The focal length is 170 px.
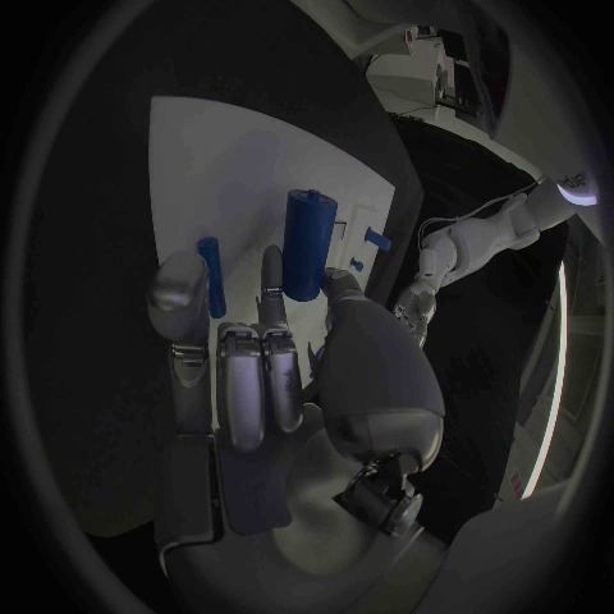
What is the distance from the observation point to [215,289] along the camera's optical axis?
0.379 ft

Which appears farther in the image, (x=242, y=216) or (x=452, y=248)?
(x=452, y=248)

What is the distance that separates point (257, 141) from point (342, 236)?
0.422ft

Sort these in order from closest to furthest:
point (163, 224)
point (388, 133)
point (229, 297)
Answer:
point (163, 224)
point (229, 297)
point (388, 133)

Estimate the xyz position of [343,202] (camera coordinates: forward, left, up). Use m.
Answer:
(0.201, -0.052, 0.106)

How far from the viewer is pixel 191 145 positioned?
0.074 m

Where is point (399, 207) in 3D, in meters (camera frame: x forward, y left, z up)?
(0.366, -0.244, 0.199)

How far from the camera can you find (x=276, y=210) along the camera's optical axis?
143 millimetres

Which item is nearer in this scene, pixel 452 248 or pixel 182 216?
pixel 182 216

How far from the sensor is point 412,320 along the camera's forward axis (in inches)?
13.64

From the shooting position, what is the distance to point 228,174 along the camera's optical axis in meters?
0.100

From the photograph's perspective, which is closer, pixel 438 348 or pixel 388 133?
pixel 388 133

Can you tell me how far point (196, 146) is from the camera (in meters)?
0.077

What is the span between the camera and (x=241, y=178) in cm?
10.8

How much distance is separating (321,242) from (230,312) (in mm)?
100

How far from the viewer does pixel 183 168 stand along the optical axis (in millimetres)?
78

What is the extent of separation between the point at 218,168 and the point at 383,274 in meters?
0.483

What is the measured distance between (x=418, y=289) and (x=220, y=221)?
40.6 cm

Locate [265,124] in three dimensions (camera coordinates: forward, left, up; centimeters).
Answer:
(9.9, 2.8, 10.9)

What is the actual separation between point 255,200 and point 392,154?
275 mm

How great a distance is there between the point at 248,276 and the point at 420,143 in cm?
147.8

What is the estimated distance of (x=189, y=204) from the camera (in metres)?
0.091

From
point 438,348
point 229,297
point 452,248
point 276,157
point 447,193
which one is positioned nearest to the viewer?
point 276,157
